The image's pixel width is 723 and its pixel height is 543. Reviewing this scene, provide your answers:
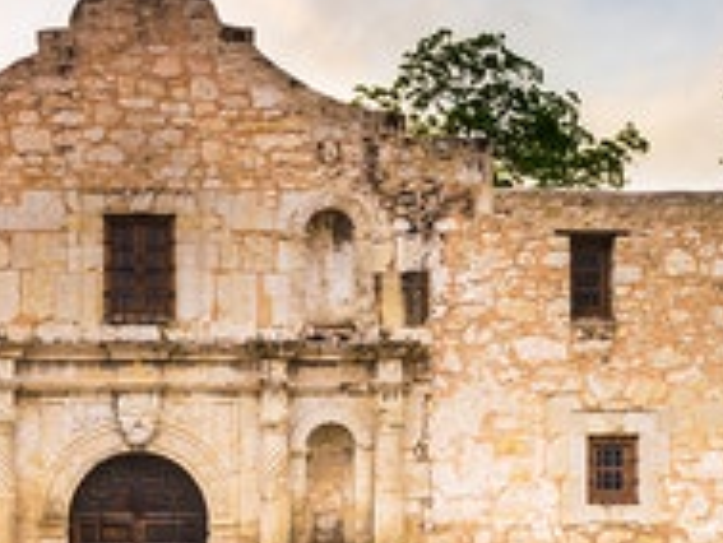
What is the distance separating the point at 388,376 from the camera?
946 inches

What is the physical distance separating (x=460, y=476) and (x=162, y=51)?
20.7 ft

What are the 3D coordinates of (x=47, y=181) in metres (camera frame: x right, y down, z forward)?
(-3.80, -1.10, 23.84)

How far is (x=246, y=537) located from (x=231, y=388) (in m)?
1.79

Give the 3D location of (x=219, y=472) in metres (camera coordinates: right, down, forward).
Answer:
(-1.70, 2.42, 23.77)

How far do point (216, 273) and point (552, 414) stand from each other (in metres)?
4.44

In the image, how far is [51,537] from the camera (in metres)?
23.4

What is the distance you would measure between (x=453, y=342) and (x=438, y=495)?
1.86 metres

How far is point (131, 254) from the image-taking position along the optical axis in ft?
78.8

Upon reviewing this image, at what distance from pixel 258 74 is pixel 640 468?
6.69 meters

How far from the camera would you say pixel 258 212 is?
79.2 ft

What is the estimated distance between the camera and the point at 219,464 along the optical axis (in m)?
23.8

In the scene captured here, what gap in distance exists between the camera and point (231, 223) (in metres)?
24.1

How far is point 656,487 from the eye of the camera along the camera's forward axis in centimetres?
2469

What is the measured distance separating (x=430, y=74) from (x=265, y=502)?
15055 millimetres

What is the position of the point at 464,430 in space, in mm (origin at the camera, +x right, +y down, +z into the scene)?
(1229, 1923, 24301)

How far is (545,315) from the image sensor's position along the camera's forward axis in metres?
24.6

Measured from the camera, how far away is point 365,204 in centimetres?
2438
